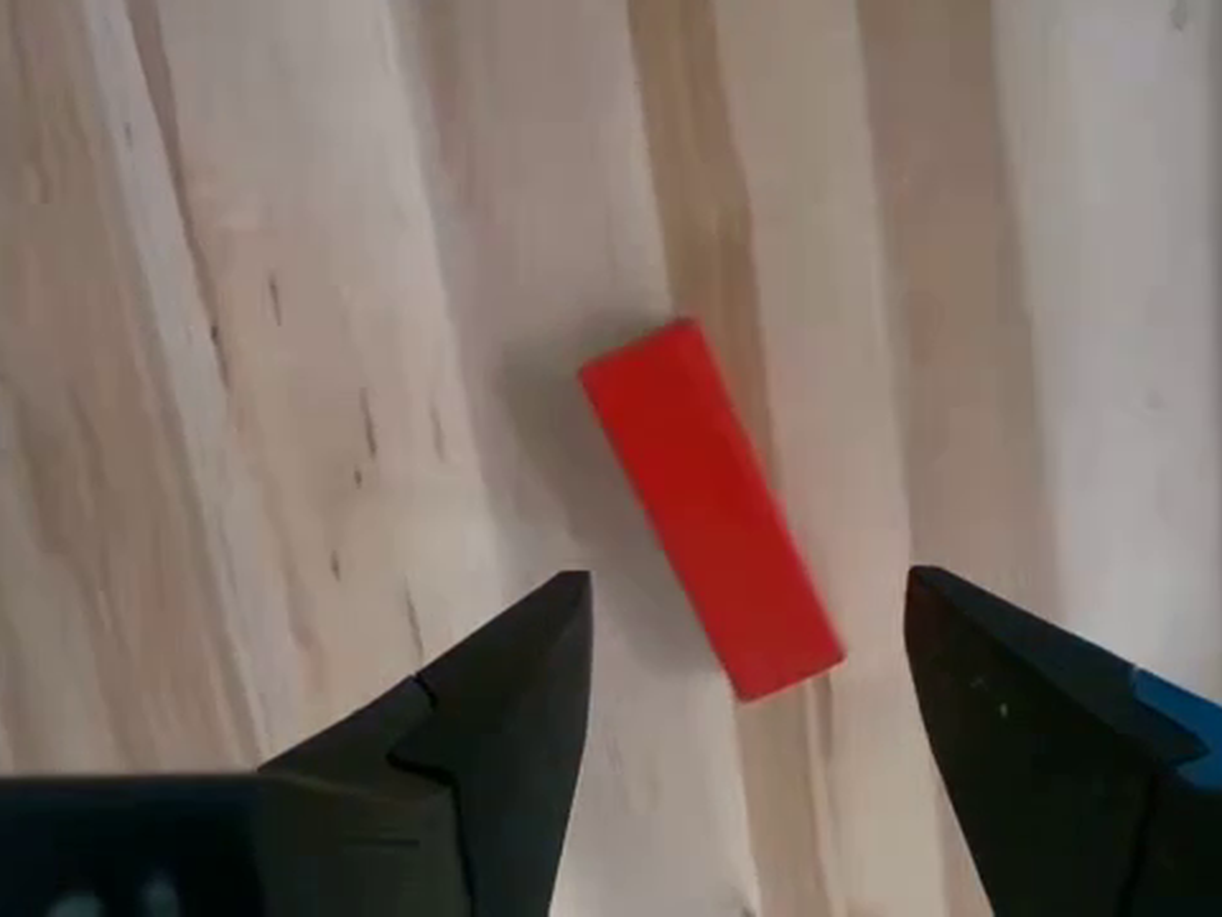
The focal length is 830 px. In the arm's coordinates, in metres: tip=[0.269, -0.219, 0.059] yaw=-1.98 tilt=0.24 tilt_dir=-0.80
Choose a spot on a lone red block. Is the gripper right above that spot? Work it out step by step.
Lone red block: at (711, 510)
Going straight down, the gripper lands at: (708, 516)
Gap right in the image ≈ 0.001 m
Gap up in the image ≈ 0.001 m
Image right, in the arm's axes = (cos(yaw), sin(yaw)) = (cos(-1.98), sin(-1.98)) = (-0.398, -0.917)
Image up, in the arm's axes = (-sin(yaw), cos(yaw)) = (0.917, -0.398)
Move = gap right · image right + gap up · image up = 0.001 · (-0.398, -0.917) + 0.001 · (0.917, -0.398) = (0.001, -0.001) m
New position = tip + move = (0.269, -0.219) + (0.001, -0.001) = (0.270, -0.220) m
Length of the move = √(0.001² + (-0.001)²) = 0.001 m
Lined up (within 0.02 m)? 0.001 < 0.02, so yes
